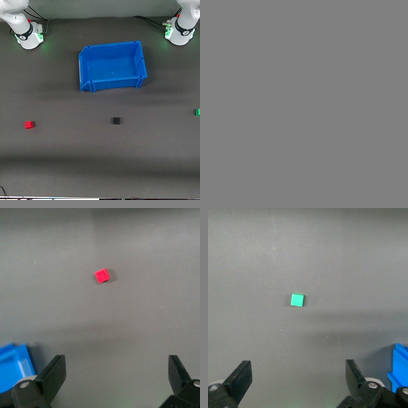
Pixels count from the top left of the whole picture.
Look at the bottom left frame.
gripper opening for the red cube at (102,275)	4.6cm
the red cube at (102,275) depth estimate	57.9cm
